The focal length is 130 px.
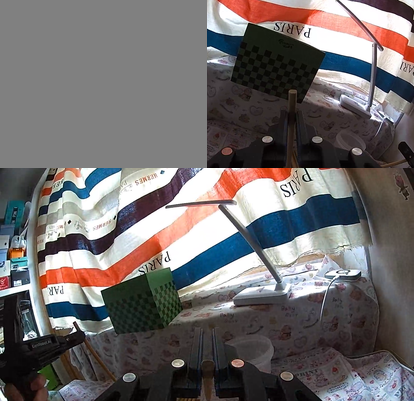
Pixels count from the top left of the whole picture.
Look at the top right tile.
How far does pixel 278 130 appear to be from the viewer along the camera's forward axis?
8.5cm

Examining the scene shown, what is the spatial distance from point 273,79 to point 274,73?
0.01 m

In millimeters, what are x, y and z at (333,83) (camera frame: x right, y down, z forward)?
(88, 0, 483)

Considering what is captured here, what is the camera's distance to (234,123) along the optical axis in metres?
0.30

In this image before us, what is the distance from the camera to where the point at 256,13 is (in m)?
0.27

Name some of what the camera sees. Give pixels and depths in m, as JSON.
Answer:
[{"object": "wooden stick", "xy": [291, 109], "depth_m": 0.115}]

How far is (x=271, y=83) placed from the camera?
0.891 feet

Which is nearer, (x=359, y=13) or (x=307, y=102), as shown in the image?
(x=307, y=102)

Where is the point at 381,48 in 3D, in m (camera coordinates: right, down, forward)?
(0.246, -0.115, 0.386)

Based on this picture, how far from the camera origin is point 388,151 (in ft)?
1.65

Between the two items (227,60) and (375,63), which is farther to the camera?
(375,63)

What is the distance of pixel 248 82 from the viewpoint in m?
0.26

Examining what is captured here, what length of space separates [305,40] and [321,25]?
3.03 inches

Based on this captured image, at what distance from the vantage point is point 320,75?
0.45 metres

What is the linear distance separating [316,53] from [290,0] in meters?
0.16

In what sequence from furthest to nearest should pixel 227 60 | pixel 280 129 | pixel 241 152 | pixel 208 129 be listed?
pixel 227 60, pixel 208 129, pixel 280 129, pixel 241 152

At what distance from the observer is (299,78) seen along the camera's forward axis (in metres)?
0.28

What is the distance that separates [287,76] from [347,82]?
11.37 inches
